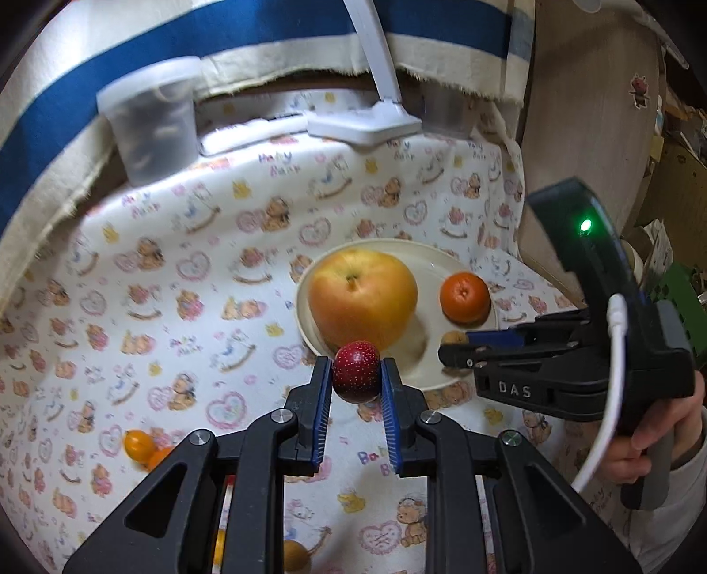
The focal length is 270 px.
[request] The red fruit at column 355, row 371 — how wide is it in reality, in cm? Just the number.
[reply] 2.1
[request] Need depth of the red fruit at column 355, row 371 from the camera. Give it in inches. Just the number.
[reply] 4.4
